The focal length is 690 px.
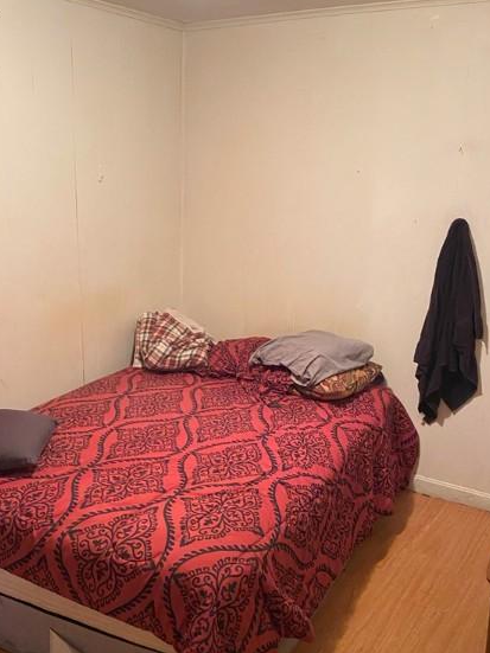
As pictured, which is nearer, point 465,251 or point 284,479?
point 284,479

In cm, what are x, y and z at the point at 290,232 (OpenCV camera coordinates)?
(24, -49, 364)

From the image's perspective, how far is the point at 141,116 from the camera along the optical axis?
3.58 meters

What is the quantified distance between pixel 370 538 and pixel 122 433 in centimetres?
125

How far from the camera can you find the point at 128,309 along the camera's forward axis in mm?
3684

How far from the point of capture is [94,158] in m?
3.34

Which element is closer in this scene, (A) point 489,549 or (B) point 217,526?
(B) point 217,526

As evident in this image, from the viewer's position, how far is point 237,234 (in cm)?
379

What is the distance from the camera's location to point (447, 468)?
343 centimetres

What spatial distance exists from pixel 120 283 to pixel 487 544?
219 cm

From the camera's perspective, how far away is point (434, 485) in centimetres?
347

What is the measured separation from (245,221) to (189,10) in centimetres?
105

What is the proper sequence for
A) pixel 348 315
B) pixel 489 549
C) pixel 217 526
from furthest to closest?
pixel 348 315 > pixel 489 549 > pixel 217 526

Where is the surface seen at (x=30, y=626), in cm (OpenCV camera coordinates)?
(-72, 101, 224)

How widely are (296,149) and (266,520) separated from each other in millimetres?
2073

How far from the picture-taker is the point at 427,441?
3.46 m

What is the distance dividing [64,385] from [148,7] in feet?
6.00

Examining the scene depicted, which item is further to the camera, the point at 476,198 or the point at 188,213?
the point at 188,213

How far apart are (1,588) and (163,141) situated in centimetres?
244

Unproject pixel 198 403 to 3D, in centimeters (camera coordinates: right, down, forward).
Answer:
(-21, 35, 308)

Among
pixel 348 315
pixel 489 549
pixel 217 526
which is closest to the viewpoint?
pixel 217 526

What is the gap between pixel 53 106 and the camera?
121 inches

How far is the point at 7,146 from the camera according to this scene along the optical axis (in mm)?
2897
